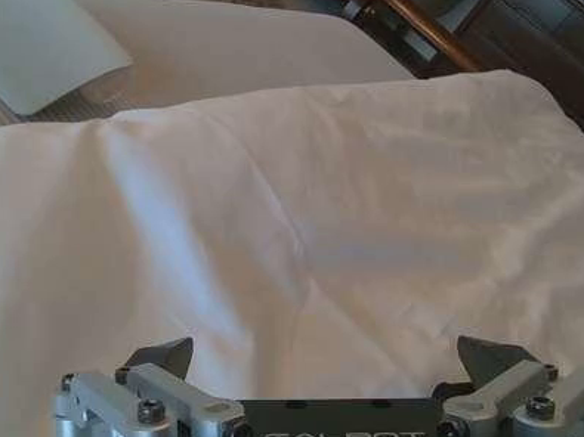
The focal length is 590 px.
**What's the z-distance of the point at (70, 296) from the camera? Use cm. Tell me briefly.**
26.1 centimetres or so.

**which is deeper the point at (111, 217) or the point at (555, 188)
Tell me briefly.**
The point at (555, 188), by depth.

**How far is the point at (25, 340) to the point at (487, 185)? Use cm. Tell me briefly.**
Close to 61.7 centimetres.

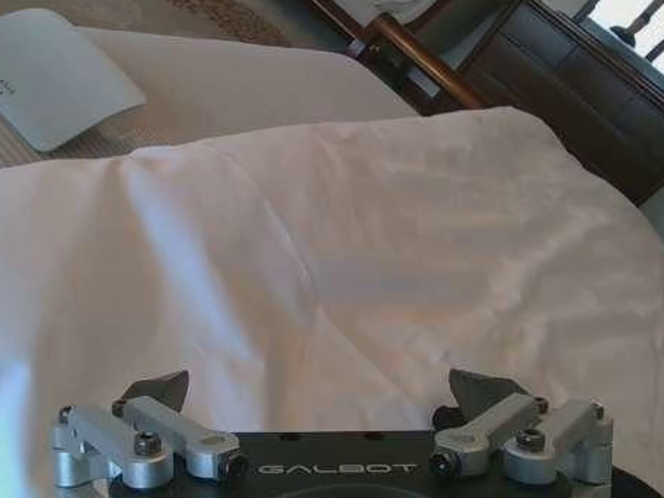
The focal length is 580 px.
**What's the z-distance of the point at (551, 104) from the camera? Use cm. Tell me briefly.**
292.8 centimetres or so.

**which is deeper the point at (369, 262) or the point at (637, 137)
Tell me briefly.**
The point at (637, 137), by depth.

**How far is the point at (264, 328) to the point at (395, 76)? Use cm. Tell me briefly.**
Close to 319.7 centimetres.

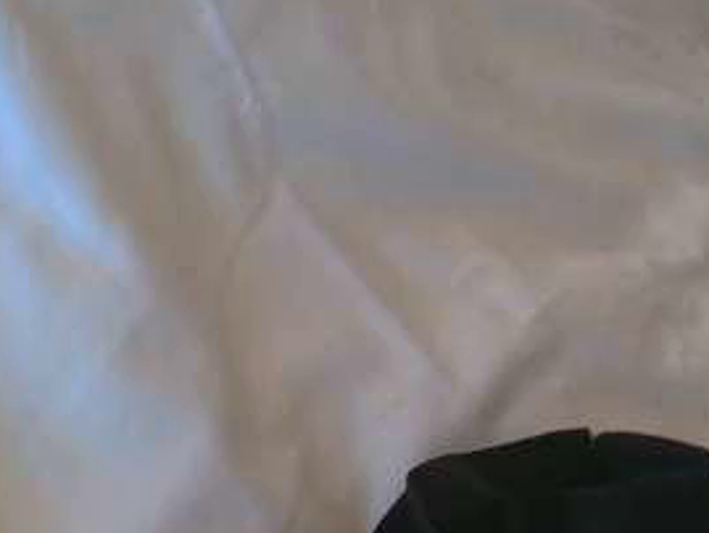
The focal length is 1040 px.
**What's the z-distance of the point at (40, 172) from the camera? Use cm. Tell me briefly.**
26.2 centimetres or so.

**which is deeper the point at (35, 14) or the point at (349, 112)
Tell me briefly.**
The point at (349, 112), by depth.

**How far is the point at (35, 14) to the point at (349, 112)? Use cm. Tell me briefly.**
Close to 13.2 centimetres.

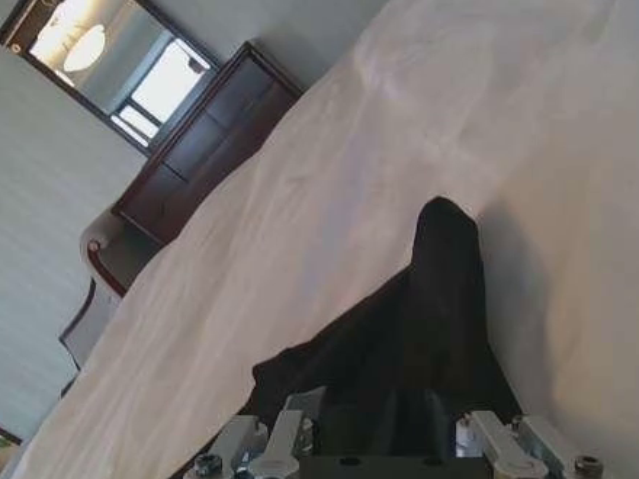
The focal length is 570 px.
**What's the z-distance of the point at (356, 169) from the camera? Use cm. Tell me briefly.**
53.7 centimetres or so.

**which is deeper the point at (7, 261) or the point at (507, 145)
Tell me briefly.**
The point at (7, 261), by depth.

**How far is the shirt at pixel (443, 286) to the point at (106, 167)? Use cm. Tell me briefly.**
Close to 345.7 centimetres.

